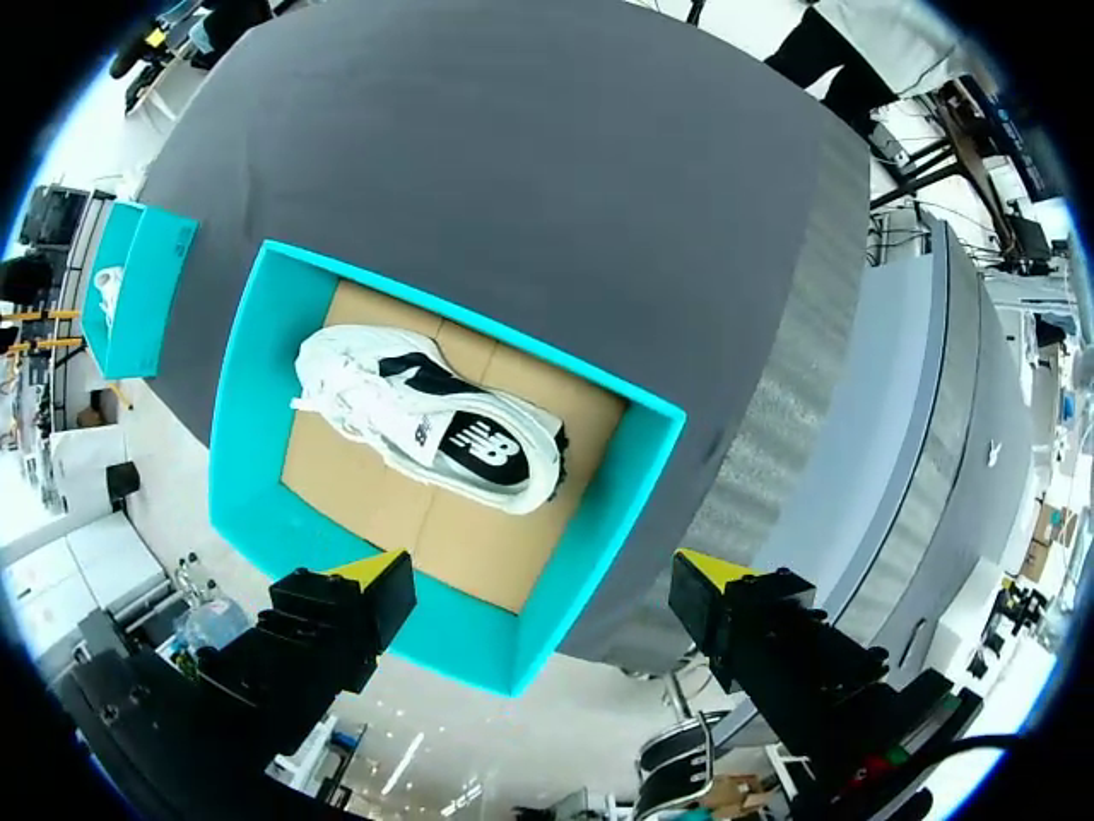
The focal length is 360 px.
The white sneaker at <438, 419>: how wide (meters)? 0.092
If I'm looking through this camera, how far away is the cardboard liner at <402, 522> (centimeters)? 38.2
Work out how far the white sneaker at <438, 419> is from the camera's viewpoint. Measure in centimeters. 27.1
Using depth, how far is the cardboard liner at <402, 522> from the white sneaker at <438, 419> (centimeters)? 18.1
